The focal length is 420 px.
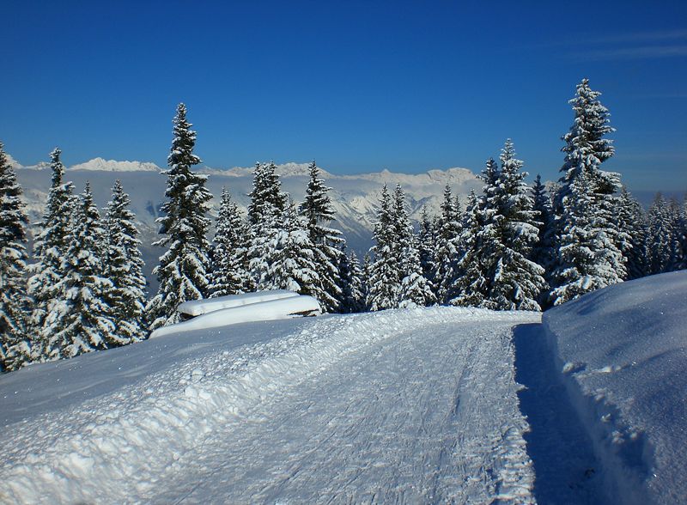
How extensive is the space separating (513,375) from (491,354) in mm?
1605

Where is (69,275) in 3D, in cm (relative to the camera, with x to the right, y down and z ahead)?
(-1514, 126, 2308)

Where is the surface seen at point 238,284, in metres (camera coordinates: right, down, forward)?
(-7.87, 2.41, 31.19)

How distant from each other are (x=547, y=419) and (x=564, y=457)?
3.39 ft

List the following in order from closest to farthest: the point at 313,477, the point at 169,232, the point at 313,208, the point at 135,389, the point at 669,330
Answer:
the point at 313,477 < the point at 669,330 < the point at 135,389 < the point at 169,232 < the point at 313,208

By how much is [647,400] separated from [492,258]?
22.5m

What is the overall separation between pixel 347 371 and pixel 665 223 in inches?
2422

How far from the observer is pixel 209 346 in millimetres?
11086

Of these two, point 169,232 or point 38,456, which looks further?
point 169,232

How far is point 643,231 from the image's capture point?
55125 millimetres

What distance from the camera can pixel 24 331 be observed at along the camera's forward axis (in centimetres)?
2586

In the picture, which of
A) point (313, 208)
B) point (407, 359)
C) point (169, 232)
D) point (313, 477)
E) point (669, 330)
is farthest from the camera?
point (313, 208)

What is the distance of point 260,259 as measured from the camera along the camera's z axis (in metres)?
27.6

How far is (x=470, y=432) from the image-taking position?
5598 millimetres

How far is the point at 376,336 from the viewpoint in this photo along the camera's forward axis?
12453mm

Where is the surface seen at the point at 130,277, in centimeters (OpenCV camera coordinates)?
(-1543, 184, 3028)

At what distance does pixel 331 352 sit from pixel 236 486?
5.59 m

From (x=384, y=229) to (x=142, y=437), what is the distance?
27.3 m

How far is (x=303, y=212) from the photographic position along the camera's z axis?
30.6m

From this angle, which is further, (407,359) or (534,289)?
(534,289)

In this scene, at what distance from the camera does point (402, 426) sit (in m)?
5.98

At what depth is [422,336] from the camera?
39.8 ft

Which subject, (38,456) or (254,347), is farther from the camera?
(254,347)
